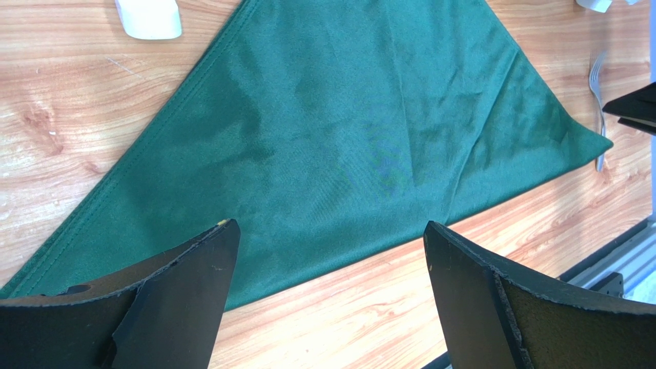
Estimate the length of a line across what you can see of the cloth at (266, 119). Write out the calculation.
Real size ≈ 19.9 cm
Endpoints: (228, 21), (327, 272)
Size in pixels = √((327 − 228)² + (272 − 21)²) = 270 px
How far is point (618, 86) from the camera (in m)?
0.488
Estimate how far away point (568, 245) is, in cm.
45.4
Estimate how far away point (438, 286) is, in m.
0.129
